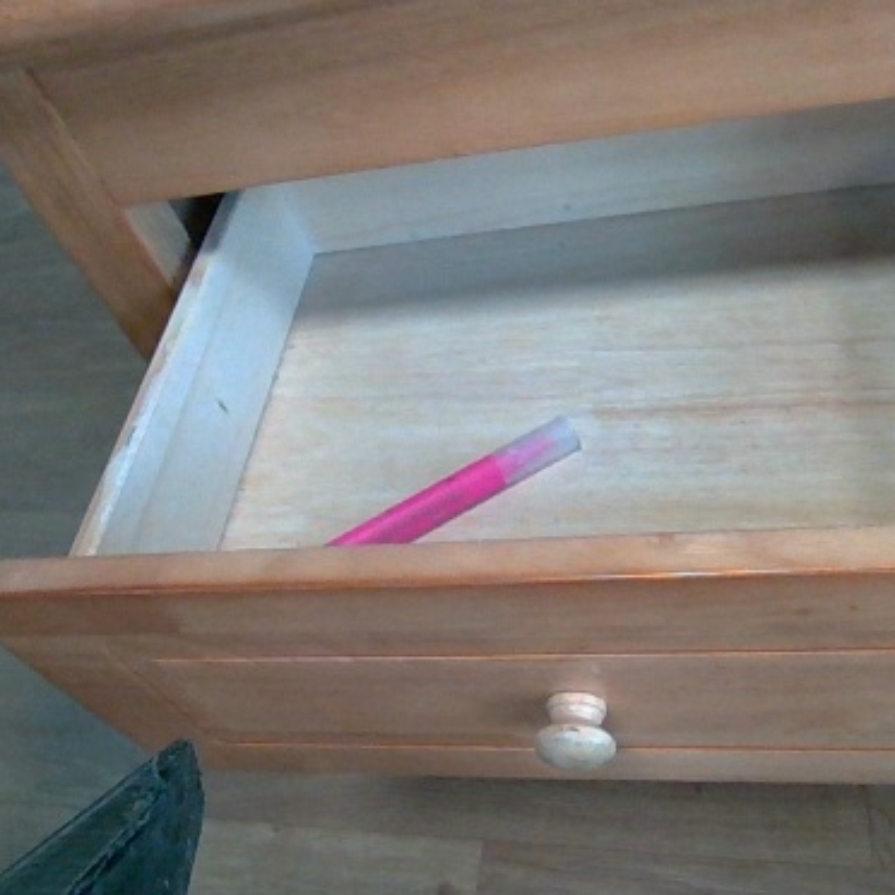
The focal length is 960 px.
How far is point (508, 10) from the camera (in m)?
0.299
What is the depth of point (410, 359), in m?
0.454
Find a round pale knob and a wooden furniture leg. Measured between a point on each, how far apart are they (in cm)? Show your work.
Round pale knob: pixel (573, 744), depth ≈ 28.3 cm
Wooden furniture leg: pixel (128, 251), depth ≈ 40.5 cm
Gap across the image ≈ 25.7 cm
Depth gap = 40.5 − 28.3 = 12.2 cm
Total distance = √(gap across the image² + depth gap²) = √(25.7² + 12.2²) = 28.4 cm
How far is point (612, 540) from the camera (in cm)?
24.2
